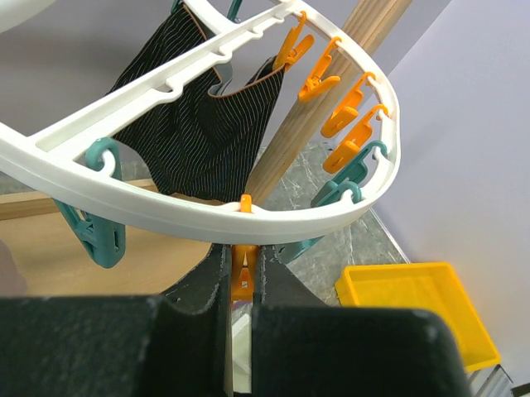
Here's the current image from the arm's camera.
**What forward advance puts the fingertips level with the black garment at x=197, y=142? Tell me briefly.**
About 26.8 cm along the axis.

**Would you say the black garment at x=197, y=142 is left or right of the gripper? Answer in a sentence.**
The answer is left.

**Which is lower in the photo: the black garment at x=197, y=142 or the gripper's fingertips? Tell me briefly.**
The gripper's fingertips are lower in the photo.

